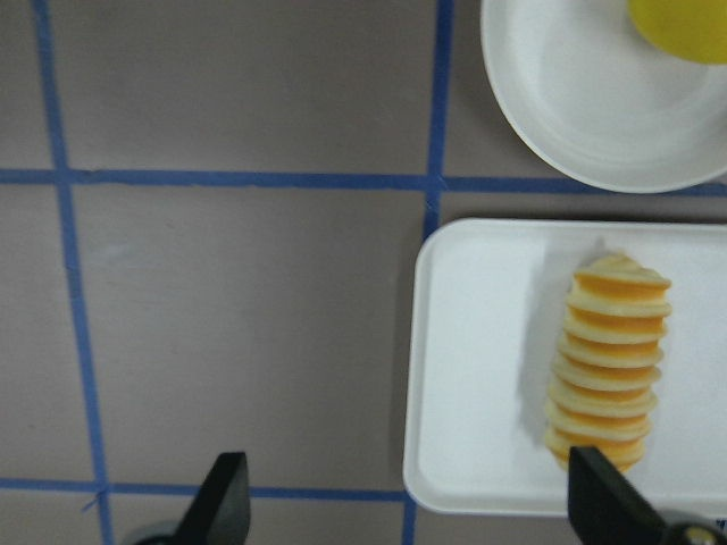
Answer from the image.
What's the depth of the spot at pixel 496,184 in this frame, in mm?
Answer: ~335 mm
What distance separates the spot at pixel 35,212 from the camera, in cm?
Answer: ~34.7 cm
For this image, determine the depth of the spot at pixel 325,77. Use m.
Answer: ~0.319 m
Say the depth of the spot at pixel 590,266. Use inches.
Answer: ~13.3 in
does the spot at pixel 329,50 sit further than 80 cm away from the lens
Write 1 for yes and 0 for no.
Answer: 0
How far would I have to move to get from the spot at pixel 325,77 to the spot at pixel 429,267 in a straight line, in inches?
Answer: ~5.3 in
